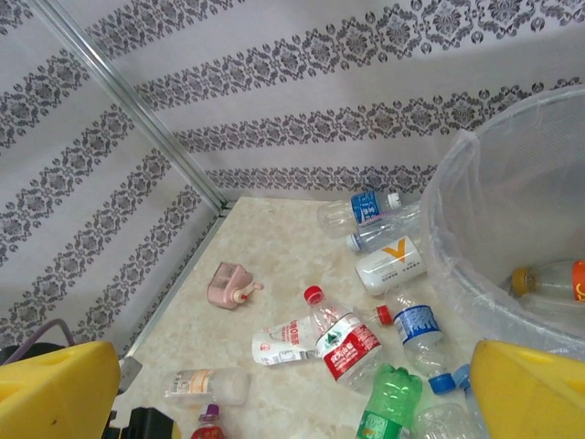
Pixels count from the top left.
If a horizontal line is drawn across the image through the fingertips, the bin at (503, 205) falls above it.
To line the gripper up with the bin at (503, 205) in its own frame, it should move 25.3 cm to the right and 9.4 cm down.
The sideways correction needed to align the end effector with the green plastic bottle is 11.6 cm to the right.
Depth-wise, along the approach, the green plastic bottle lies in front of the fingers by 22.1 cm.
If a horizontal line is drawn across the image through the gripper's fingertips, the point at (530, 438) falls below it.
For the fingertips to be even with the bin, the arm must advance 32.4 cm.
